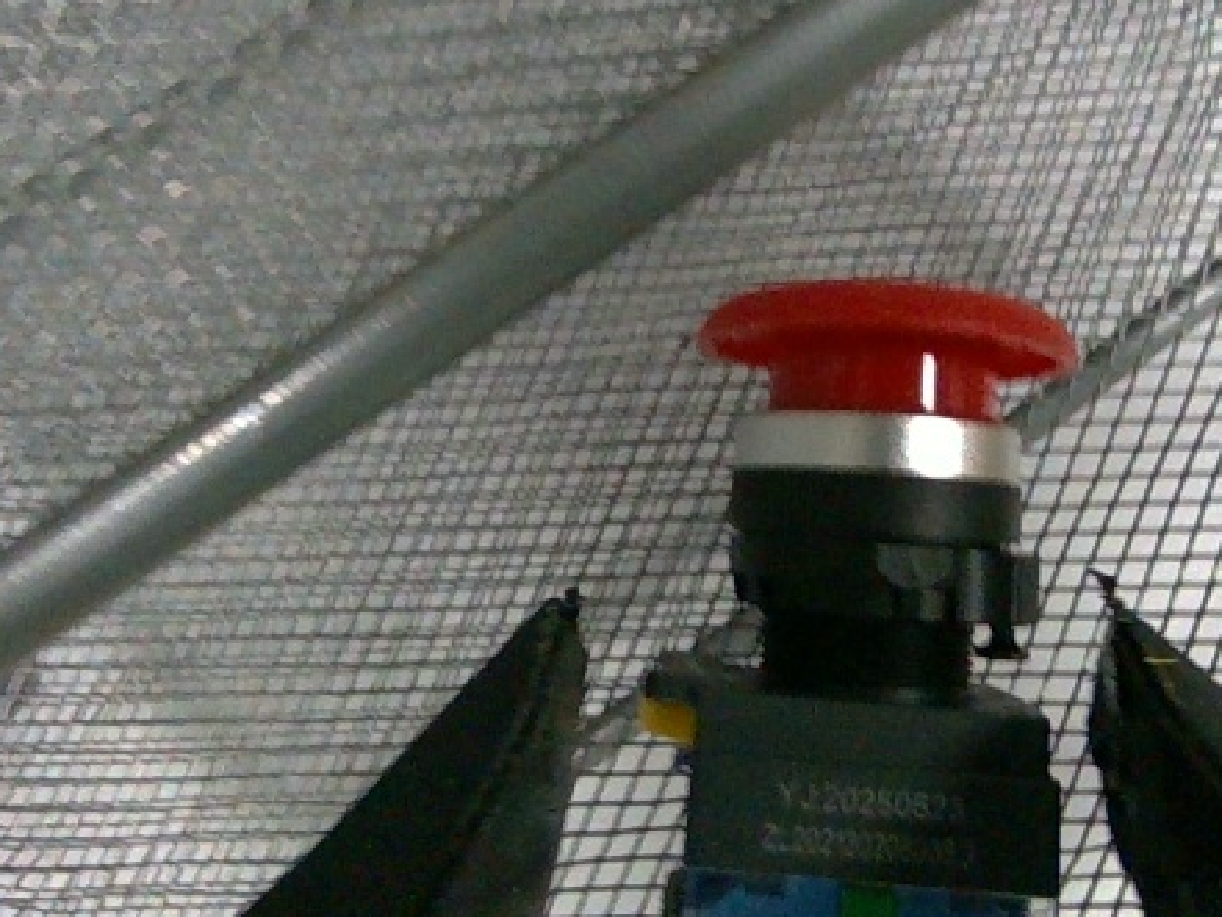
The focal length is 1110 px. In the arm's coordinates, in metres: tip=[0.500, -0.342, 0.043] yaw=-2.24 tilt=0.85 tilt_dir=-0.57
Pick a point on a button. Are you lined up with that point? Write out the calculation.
Button: at (888, 342)
Where the gripper would land if it went straight down: (819, 604)
Offset right in the picture ≈ 0.006 m
Offset up in the picture ≈ 0.019 m
Picture right, in the arm's axes = (cos(yaw), sin(yaw)) = (cos(-2.24), sin(-2.24)) = (-0.620, -0.784)
Picture up, in the arm's axes = (-sin(yaw), cos(yaw)) = (0.784, -0.620)
Move = offset right × picture right + offset up × picture up = 0.006 × (-0.620, -0.784) + 0.019 × (0.784, -0.620) = (0.011, -0.016) m
Goal = tip + move = (0.500, -0.342) + (0.011, -0.016) = (0.511, -0.358) m
Distance to move = √(0.011² + (-0.016)²) = 0.019 m
Lined up (within 0.02 m)? 0.019 < 0.02, so yes
